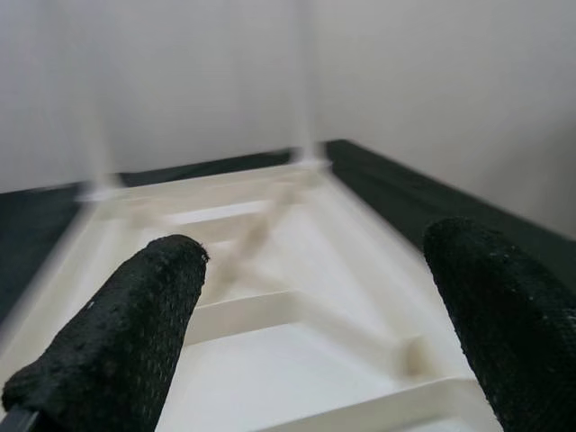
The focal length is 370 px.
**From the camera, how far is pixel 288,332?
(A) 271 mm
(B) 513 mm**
A

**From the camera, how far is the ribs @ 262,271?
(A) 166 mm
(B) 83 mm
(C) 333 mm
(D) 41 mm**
C

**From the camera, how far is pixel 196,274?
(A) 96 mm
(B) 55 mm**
A

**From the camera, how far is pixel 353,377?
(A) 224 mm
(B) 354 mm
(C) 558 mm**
A

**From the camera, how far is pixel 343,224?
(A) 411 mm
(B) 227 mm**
A

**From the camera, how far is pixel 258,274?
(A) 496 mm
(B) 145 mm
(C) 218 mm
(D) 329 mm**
D

